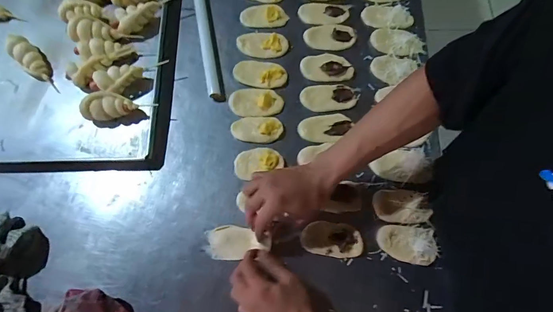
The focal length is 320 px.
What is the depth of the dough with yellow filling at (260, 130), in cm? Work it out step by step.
Edges: (230, 130), (283, 130)
Physical size ~ 9.6 cm
Apparent size = 283 - 230 = 53 px
Distance = focal length * physical size / apparent size = 320 * 9.6 / 53 = 58.0 cm
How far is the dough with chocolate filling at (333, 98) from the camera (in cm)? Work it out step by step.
Edges: (299, 98), (359, 96)
Physical size ~ 11.2 cm
Apparent size = sqrt((359 - 299)**2 + (98 - 96)**2) = 60 px
Distance = focal length * physical size / apparent size = 320 * 11.2 / 60 = 59.7 cm
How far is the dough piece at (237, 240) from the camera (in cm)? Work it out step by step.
Edges: (203, 247), (271, 247)
Physical size ~ 10.7 cm
Apparent size = 271 - 203 = 68 px
Distance = focal length * physical size / apparent size = 320 * 10.7 / 68 = 50.4 cm
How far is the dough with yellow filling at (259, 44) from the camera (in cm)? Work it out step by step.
Edges: (236, 46), (289, 45)
Physical size ~ 10.3 cm
Apparent size = sqrt((289 - 236)**2 + (46 - 45)**2) = 53 px
Distance = focal length * physical size / apparent size = 320 * 10.3 / 53 = 62.2 cm
